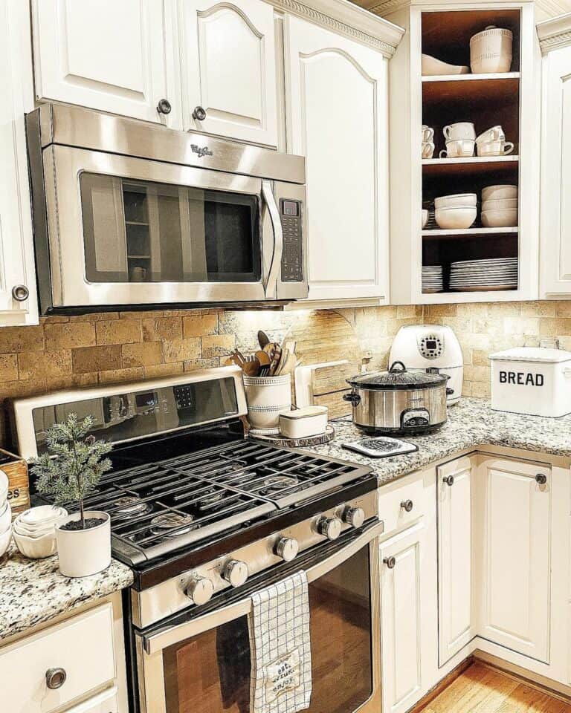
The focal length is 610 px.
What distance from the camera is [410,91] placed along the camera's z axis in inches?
89.4

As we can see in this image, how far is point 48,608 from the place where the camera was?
3.47 ft

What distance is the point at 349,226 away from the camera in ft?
7.04

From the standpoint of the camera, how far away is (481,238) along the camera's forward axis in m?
2.62

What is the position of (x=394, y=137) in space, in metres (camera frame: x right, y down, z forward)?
(0.42, -0.84, 2.33)

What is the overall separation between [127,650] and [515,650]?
151 cm

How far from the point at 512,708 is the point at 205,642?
1344 mm

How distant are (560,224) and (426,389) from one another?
87 cm

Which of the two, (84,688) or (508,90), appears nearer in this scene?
(84,688)

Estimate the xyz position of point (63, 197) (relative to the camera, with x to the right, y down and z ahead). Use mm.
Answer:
(-486, -349, 1329)

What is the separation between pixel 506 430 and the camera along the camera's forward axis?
7.02ft

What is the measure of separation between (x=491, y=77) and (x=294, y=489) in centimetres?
178

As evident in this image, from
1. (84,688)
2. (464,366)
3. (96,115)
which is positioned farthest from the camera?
(464,366)

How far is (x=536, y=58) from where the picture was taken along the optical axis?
2.30m

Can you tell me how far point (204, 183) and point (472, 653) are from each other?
194 centimetres

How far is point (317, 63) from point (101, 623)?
1740 mm

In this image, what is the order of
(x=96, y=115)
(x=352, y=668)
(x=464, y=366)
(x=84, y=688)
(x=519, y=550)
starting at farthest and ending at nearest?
(x=464, y=366)
(x=519, y=550)
(x=352, y=668)
(x=96, y=115)
(x=84, y=688)

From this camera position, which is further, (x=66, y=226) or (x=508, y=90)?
(x=508, y=90)

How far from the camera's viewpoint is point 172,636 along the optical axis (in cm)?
121

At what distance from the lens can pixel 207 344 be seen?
6.75 ft

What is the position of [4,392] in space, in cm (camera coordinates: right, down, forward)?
(-74, 9, 159)

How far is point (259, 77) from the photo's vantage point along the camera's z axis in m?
1.79

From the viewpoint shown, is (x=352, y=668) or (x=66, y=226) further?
(x=352, y=668)
